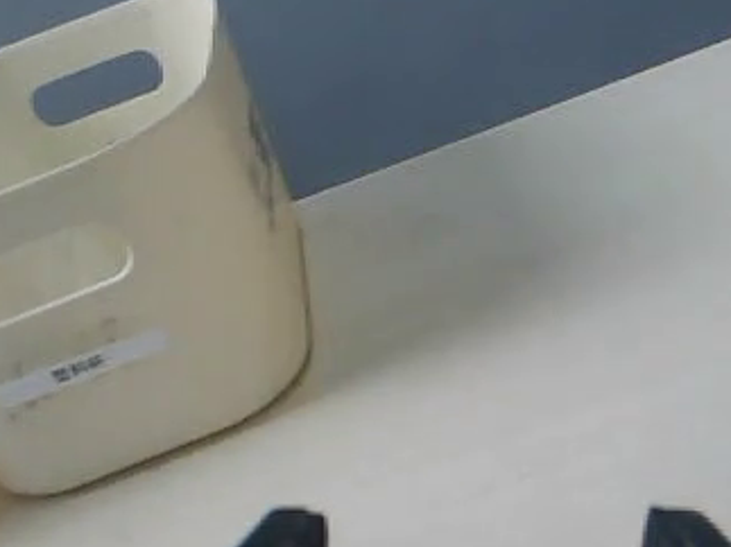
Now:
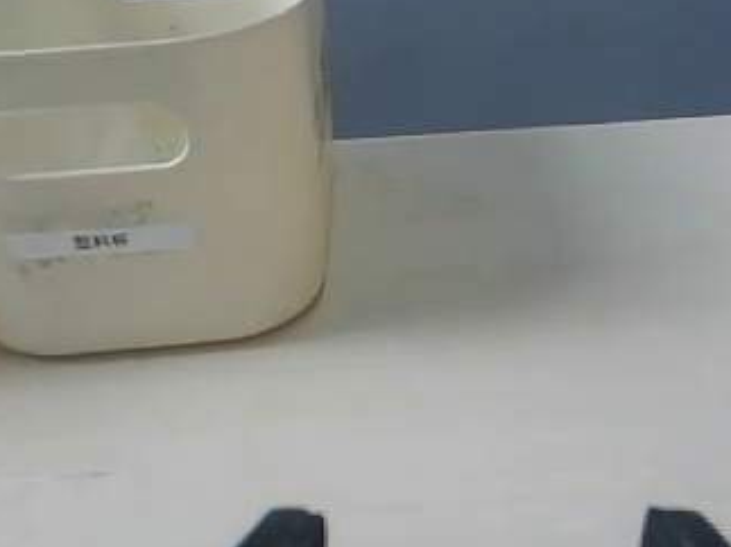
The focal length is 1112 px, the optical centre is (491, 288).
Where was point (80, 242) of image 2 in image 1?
[59, 376]
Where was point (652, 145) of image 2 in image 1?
[601, 115]
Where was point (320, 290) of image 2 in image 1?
[310, 352]
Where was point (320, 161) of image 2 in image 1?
[272, 228]
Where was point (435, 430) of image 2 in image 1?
[447, 458]
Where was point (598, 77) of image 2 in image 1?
[546, 63]
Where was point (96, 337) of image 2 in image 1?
[105, 461]
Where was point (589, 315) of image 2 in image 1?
[573, 300]
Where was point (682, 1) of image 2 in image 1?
out of view
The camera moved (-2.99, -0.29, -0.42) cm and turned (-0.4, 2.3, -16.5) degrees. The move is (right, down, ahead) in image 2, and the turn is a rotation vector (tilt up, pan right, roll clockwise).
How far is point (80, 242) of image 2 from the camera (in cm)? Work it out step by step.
Same point in image 1: (59, 376)
Lens distortion: small
Without the rotation = (59, 376) rotated by (0.4, -2.3, 16.5) degrees = (1, 235)
Disparity in x = 1 − 80 = -79 px
Pixels from centre = 1 − 491 = -490 px
Depth = (focal length × move right − pixels from centre × move ahead) ÷ disparity = (1112 × (-2.99) − (-490) × (-0.42)) ÷ (-79) = (-3324.88 − 205.8) ÷ (-79) = -3530.68 ÷ (-79) = 44.7 cm
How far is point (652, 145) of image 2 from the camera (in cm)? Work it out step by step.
Same point in image 1: (601, 115)
Lens distortion: small
Without the rotation = (601, 115) rotated by (0.4, -2.3, 16.5) degrees = (602, 140)
Disparity in x = 602 − 652 = -50 px
Pixels from centre = 602 − 491 = 111 px
Depth = (focal length × move right − pixels from centre × move ahead) ÷ disparity = (1112 × (-2.99) − 111 × (-0.42)) ÷ (-50) = (-3324.88 − (-46.62)) ÷ (-50) = -3278.26 ÷ (-50) = 65.6 cm
